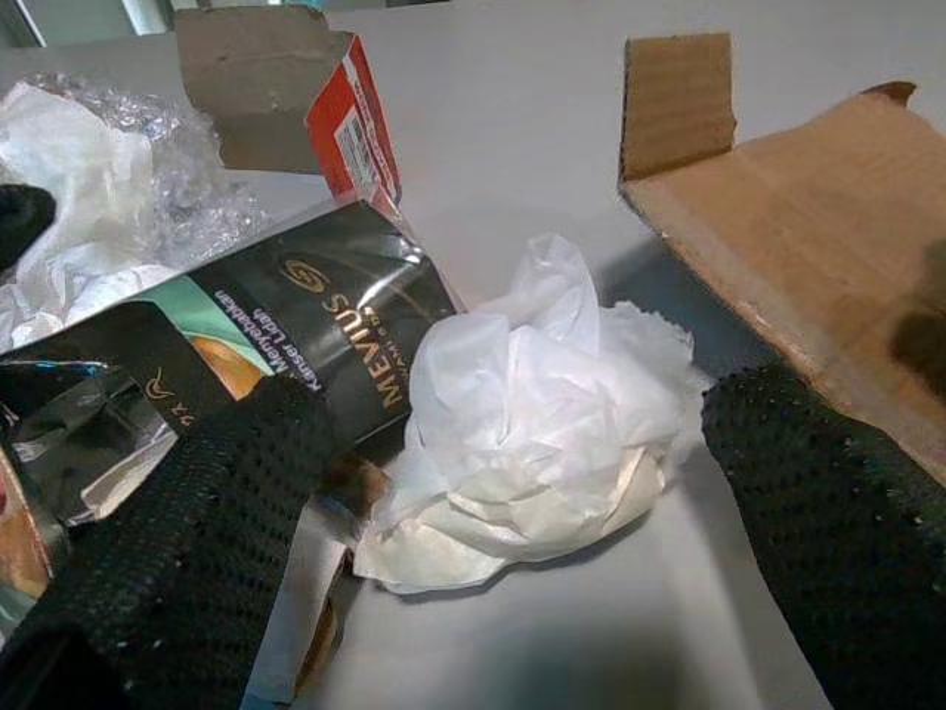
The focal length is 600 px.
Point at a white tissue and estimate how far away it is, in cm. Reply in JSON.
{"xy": [550, 395], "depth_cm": 10.2}
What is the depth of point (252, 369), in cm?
10.4
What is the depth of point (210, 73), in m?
0.229
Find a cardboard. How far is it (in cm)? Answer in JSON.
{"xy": [284, 85], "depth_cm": 21.3}
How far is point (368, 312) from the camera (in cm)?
11.9
